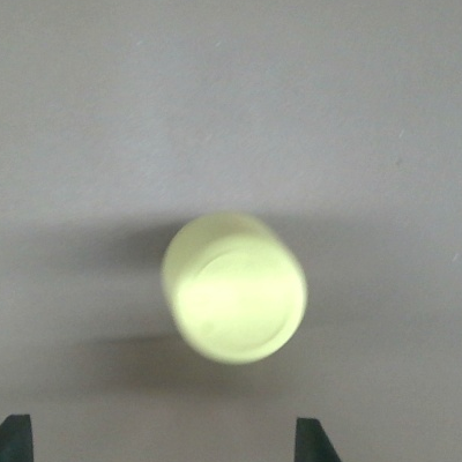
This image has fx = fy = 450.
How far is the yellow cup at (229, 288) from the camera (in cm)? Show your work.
Real span ≈ 6.0 cm
Endpoints: (180, 333), (281, 242)
Span in the image = √((281 - 180)² + (333 - 242)²) = 136 px
Distance = focal length × real span / span in the image = 450 × 6.0 / 136 = 19.9 cm
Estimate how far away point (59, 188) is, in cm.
26.6
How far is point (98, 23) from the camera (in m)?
0.255
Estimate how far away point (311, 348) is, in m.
0.282
